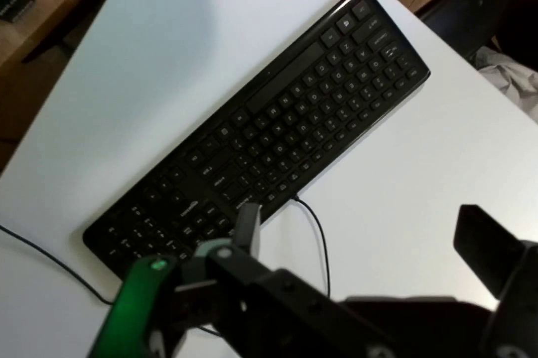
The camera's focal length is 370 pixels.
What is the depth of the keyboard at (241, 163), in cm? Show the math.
True size ≈ 44.8 cm
Edges: (116, 274), (397, 28)
Size in the image = sqrt((397 - 116)^2 + (274 - 28)^2) = 373 px
Depth = focal length * true size / size in the image = 370 * 44.8 / 373 = 44.4 cm
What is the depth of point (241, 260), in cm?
11.2
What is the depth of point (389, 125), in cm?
47.1
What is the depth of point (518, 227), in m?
0.527
